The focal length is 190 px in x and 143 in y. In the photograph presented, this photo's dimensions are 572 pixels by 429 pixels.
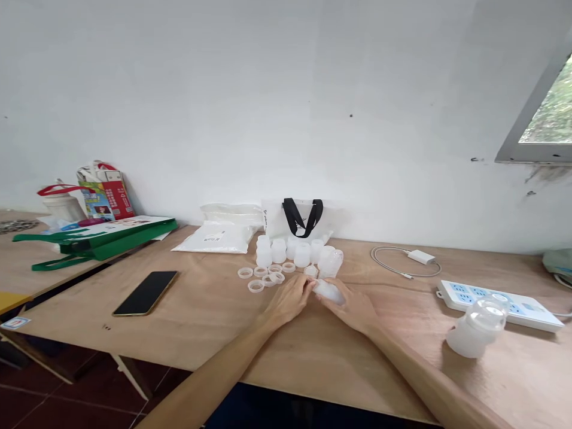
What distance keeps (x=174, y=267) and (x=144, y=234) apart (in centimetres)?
28.1

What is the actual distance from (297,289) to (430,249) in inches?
25.37

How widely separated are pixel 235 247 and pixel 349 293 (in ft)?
1.358

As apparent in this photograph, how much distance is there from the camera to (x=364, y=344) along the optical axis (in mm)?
382

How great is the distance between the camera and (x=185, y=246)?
70.2 centimetres

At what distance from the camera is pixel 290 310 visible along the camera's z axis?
0.392m

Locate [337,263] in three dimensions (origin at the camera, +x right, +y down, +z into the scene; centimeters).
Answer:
(13.2, 16.7, 49.4)

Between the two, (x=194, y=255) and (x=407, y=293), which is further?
(x=194, y=255)

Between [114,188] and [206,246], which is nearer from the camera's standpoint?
[206,246]

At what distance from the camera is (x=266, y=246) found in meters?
0.616

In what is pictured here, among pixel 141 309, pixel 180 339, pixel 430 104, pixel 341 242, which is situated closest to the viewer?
pixel 180 339

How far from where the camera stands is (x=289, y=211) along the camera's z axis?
23.33 inches

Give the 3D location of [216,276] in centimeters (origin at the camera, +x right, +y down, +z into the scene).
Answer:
(-20.8, 24.6, 56.4)

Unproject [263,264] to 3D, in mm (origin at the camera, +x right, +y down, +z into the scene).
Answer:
(-71, 209, 604)

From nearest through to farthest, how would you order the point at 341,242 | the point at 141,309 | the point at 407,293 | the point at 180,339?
the point at 180,339
the point at 141,309
the point at 407,293
the point at 341,242

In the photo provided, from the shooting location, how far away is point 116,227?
2.322ft

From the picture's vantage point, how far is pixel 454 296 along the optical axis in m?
0.474

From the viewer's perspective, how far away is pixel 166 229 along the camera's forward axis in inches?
33.17

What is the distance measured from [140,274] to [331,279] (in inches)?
22.20

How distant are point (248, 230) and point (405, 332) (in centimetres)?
59.8

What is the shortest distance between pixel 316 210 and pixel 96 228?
0.800 metres

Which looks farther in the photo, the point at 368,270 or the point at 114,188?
the point at 114,188

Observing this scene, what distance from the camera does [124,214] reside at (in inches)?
34.35
